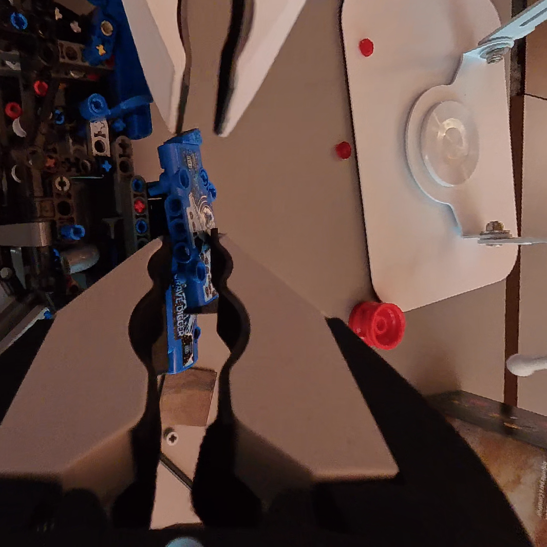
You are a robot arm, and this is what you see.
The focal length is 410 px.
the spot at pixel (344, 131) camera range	29.2 centimeters
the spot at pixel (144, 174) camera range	21.1 centimeters
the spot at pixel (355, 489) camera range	6.5 centimeters
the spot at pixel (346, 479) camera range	6.6 centimeters
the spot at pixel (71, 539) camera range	4.7 centimeters
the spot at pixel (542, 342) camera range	43.7 centimeters
